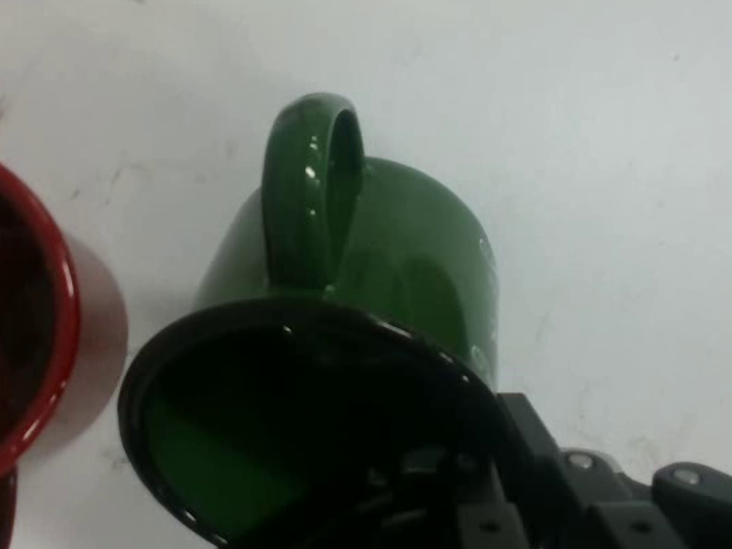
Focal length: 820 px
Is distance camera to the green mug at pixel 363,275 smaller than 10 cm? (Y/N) N.
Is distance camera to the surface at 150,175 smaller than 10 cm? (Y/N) N.
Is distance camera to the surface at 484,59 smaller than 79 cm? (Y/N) Y.
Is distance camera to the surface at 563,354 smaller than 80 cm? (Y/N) Y.
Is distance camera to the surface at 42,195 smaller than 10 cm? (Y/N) N.
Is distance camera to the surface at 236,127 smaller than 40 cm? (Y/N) Y.
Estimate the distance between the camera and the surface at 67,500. Approx. 29.5 cm.
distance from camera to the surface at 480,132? Approx. 32.4 cm.
